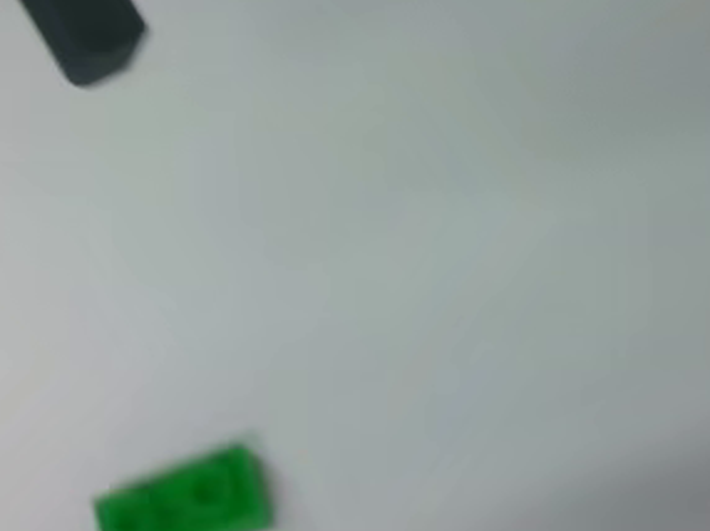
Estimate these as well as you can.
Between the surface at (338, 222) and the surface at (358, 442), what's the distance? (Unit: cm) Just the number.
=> 4.9
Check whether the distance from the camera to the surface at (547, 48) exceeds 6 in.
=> yep
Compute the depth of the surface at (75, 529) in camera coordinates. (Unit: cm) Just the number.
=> 29.9
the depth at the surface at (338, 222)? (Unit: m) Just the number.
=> 0.315
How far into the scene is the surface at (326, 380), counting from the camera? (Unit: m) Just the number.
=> 0.300
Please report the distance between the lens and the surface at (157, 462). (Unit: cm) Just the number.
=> 30.1
